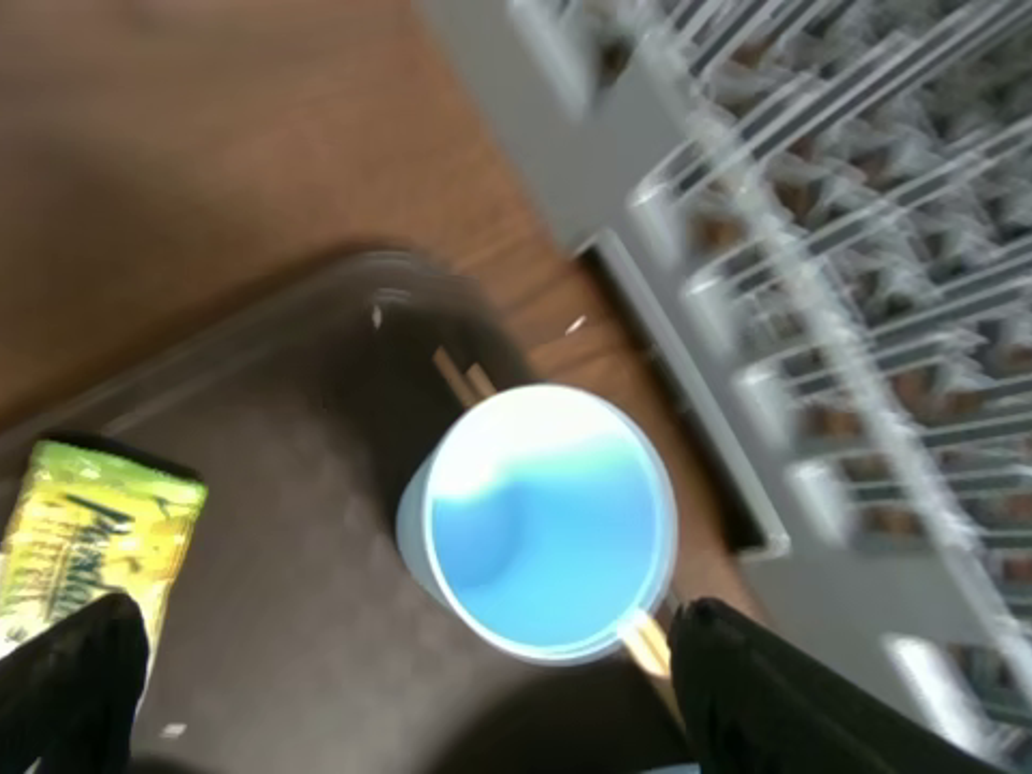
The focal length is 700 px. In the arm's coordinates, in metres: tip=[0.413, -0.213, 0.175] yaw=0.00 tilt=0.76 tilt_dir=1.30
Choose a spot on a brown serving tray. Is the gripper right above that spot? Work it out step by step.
Brown serving tray: pixel (321, 676)
Going straight down, the gripper lands at: (298, 600)
Error right in the picture ≈ 0.010 m
Error up in the picture ≈ -0.026 m
Picture right, in the arm's axes = (cos(yaw), sin(yaw)) = (cos(0.00), sin(0.00)) = (1.000, 0.000)
Picture up, in the arm's axes = (-sin(yaw), cos(yaw)) = (0.000, 1.000)
Move = error right * picture right + error up * picture up = 0.010 * (1.000, 0.000) + (-0.026) * (0.000, 1.000) = (0.010, -0.026) m
New position = tip + move = (0.413, -0.213) + (0.010, -0.026) = (0.423, -0.239) m
Distance to move = sqrt(0.010^2 + (-0.026)^2) = 0.028 m
Lined up (within 0.02 m)? 0.028 >= 0.02, so no
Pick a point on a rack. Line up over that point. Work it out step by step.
Rack: pixel (809, 162)
Going straight down, the gripper lands at: (298, 600)
Error right in the picture ≈ 0.239 m
Error up in the picture ≈ 0.210 m
Picture right, in the arm's axes = (cos(yaw), sin(yaw)) = (cos(0.00), sin(0.00)) = (1.000, 0.000)
Picture up, in the arm's axes = (-sin(yaw), cos(yaw)) = (0.000, 1.000)
Move = error right * picture right + error up * picture up = 0.239 * (1.000, 0.000) + 0.210 * (0.000, 1.000) = (0.239, 0.210) m
New position = tip + move = (0.413, -0.213) + (0.239, 0.210) = (0.652, -0.003) m
Distance to move = sqrt(0.239^2 + 0.210^2) = 0.318 m
Lined up to begin with (within 0.02 m)? 0.318 >= 0.02, so no
